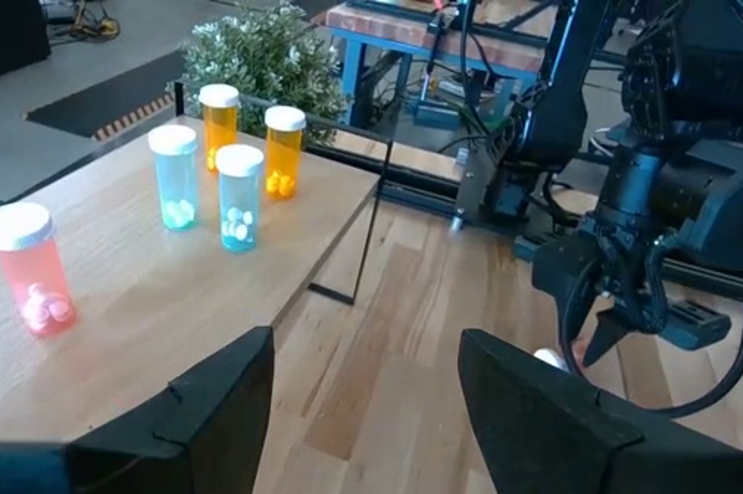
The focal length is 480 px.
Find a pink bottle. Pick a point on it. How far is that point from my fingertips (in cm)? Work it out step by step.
Where the fingertips would meet: pixel (376, 351), depth ≈ 11.0 cm
Pink bottle: pixel (16, 227), depth ≈ 20.0 cm
Forward = object depth - fingertip depth = 20.0 - 11.0 = 9.0 cm
Right of the fingertips ≈ -14.4 cm
Down from the fingertips ≈ -3.7 cm
Distance = √(forward² + right² + down²) = √(9.0² + (-14.4)² + (-3.7)²) = 17.4 cm
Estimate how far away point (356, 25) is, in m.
1.536
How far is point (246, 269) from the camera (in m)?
0.289
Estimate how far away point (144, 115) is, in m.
2.646
